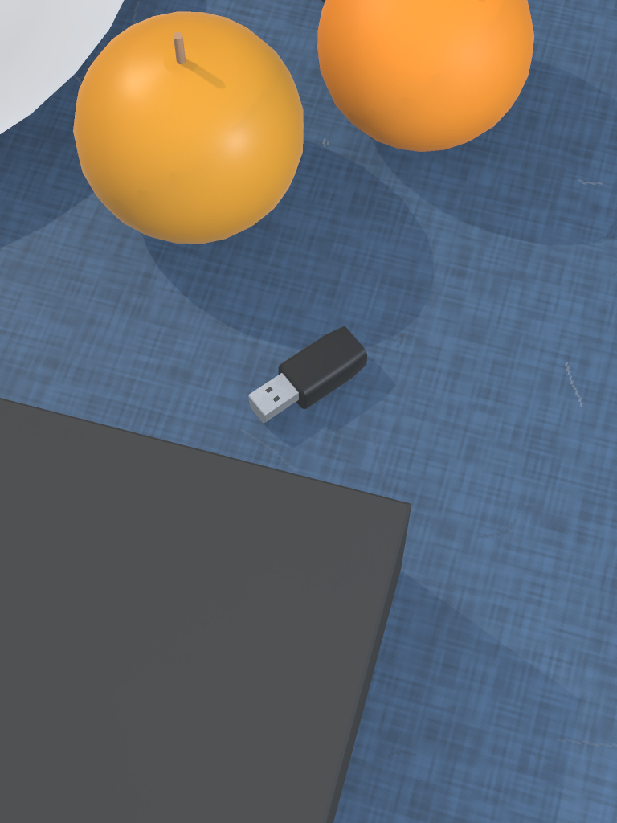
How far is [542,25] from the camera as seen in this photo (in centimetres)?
47.7

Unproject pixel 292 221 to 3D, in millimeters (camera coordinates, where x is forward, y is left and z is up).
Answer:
(444, 5, 58)

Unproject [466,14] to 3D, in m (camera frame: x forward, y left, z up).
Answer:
(0.406, -0.044, 0.111)

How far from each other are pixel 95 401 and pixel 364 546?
10.9 centimetres

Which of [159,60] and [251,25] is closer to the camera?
[159,60]

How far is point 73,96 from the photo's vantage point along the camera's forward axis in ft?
1.525

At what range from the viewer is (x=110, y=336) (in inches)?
16.81

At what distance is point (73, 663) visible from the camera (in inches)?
13.16

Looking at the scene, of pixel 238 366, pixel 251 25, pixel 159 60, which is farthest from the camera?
pixel 251 25

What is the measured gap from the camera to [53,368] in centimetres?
42.2

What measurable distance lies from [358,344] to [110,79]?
100 mm

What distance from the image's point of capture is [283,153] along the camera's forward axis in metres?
0.406

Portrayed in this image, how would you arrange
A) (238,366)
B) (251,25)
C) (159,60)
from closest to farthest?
(159,60)
(238,366)
(251,25)

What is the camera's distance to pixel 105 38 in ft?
1.558

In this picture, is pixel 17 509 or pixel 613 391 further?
pixel 613 391

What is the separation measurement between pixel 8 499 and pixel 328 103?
18.2 cm

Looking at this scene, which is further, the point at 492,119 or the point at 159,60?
the point at 492,119

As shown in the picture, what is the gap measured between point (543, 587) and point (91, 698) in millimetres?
130

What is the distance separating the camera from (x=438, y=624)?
38.9 centimetres

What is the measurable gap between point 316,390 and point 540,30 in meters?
0.156

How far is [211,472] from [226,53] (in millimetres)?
120

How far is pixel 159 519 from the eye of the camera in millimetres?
349

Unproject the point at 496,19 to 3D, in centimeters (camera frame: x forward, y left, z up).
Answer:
(41.0, -5.3, 11.1)
